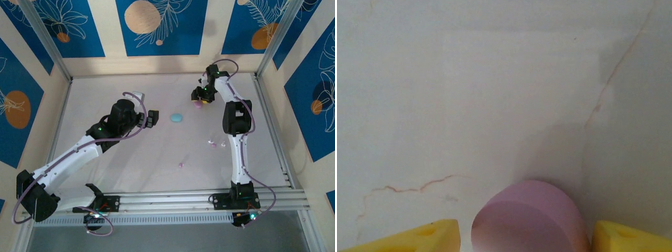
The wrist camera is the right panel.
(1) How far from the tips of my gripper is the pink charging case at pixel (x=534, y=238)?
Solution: 11 millimeters.
